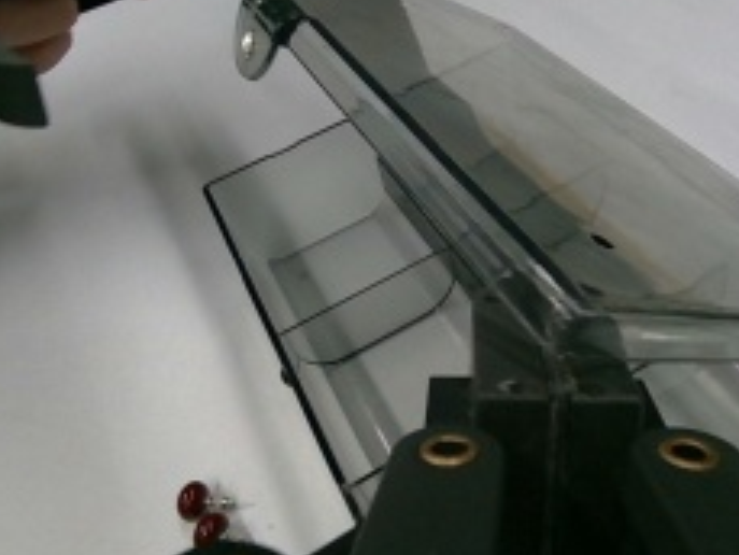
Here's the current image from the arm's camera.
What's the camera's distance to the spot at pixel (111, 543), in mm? roughly 216 millimetres
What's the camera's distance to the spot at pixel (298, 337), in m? roughly 0.248 metres
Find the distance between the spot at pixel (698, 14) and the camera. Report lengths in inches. roughly 12.7 inches
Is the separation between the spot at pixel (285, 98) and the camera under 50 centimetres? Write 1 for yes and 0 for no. 1
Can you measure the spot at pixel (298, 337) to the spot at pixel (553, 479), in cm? roughly 18.0 centimetres
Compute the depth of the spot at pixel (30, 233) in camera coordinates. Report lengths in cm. roughly 33.9 centimetres
